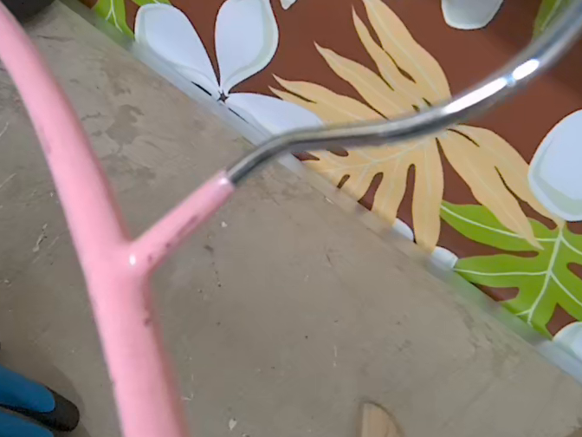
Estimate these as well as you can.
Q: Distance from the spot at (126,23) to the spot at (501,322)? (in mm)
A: The distance is about 466 mm.
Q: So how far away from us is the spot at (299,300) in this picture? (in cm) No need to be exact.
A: Roughly 48 cm from the viewpoint.
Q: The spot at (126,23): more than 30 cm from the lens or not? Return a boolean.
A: True
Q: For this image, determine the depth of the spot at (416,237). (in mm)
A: 593 mm or so.
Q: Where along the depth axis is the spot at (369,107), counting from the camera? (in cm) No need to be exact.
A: Approximately 54 cm.
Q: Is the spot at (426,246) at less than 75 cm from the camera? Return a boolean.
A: True
